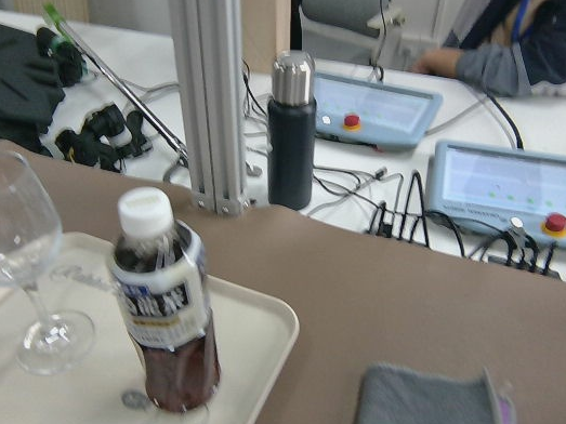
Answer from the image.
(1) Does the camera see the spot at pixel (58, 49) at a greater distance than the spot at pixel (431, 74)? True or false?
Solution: false
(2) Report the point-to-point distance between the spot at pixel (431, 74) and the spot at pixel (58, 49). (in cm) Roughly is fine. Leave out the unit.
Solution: 87
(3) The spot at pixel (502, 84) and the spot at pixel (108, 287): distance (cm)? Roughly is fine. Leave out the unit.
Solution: 92
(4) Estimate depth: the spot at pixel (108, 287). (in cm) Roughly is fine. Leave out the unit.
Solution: 54
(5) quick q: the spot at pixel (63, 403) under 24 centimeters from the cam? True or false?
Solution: false
